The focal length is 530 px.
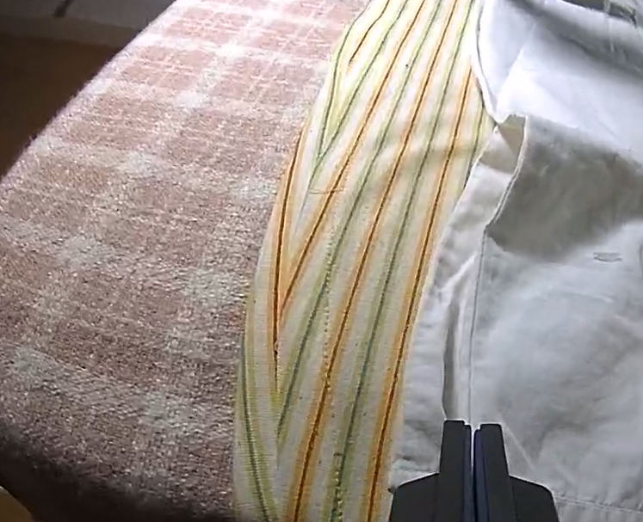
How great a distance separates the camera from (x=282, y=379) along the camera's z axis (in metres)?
0.136

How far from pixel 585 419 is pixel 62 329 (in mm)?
154

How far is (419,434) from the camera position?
0.127 meters

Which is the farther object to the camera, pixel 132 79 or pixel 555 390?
pixel 132 79

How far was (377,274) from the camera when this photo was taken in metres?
0.158

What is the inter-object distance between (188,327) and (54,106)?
30.16 inches

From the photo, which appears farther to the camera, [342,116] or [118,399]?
[342,116]

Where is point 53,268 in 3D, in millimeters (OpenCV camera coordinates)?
(-88, 1, 154)

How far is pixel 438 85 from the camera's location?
0.714 feet

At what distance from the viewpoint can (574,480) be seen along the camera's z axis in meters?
0.118

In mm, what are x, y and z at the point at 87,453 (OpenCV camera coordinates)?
(-65, 48, 124)

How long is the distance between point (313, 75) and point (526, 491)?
0.612 feet

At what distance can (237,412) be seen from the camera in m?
0.132

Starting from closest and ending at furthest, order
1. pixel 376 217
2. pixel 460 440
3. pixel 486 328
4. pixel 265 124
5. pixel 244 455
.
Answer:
pixel 460 440 < pixel 244 455 < pixel 486 328 < pixel 376 217 < pixel 265 124

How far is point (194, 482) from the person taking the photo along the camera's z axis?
0.397 feet

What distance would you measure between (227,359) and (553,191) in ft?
0.405

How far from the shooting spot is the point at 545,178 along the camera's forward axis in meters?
0.174

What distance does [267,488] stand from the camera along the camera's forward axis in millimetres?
120

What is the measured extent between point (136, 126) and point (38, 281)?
7.3cm

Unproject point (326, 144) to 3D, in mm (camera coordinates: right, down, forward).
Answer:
(1, -42, 189)

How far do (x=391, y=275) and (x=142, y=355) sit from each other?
0.077 metres

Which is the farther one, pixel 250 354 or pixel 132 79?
pixel 132 79

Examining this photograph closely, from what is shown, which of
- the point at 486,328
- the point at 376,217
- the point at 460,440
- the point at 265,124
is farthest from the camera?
the point at 265,124
